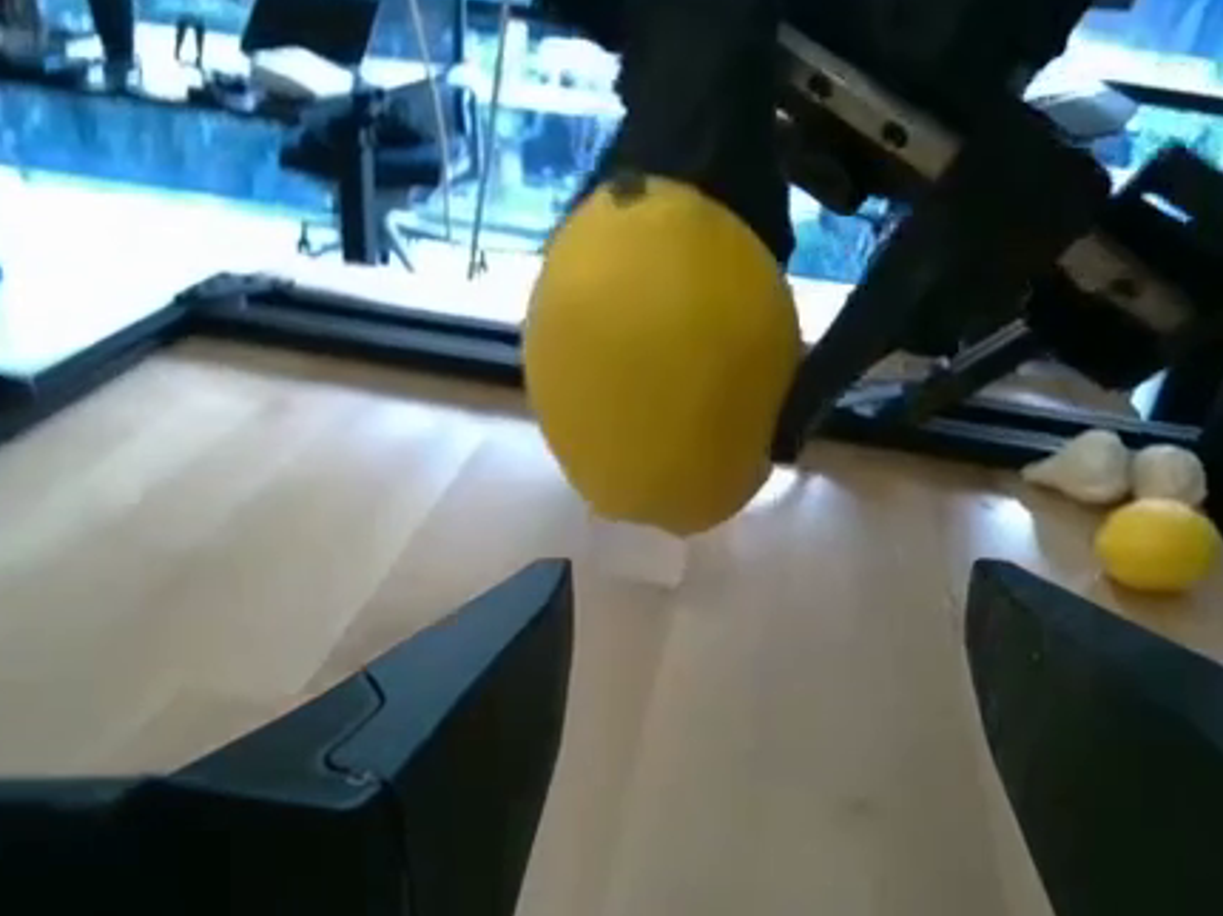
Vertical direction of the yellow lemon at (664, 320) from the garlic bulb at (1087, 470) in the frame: up
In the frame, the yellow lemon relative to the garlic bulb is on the left.
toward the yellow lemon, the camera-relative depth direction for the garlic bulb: closer
